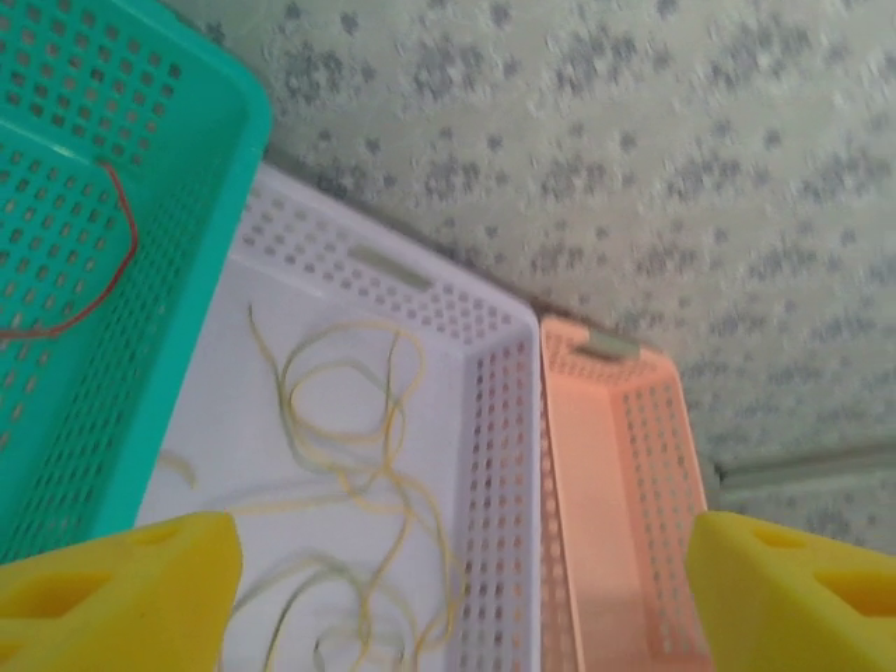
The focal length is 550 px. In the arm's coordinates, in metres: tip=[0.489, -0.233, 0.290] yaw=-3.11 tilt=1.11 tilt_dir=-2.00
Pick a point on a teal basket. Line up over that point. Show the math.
Teal basket: at (84, 168)
Spot straight below the gripper: (111, 592)
Offset right in the picture: about -0.078 m
Offset up in the picture: about 0.229 m
Picture right, in the arm's axes = (cos(yaw), sin(yaw)) = (cos(-3.11), sin(-3.11)) = (-1.000, -0.032)
Picture up, in the arm's axes = (-sin(yaw), cos(yaw)) = (0.032, -1.000)
Move = offset right * picture right + offset up * picture up = -0.078 * (-1.000, -0.032) + 0.229 * (0.032, -1.000) = (0.085, -0.227) m
Target = tip + move = (0.489, -0.233) + (0.085, -0.227) = (0.574, -0.460) m
Length of the move = sqrt(0.085^2 + (-0.227)^2) = 0.242 m
Lined up to begin with (within 0.02 m)? 0.242 >= 0.02, so no
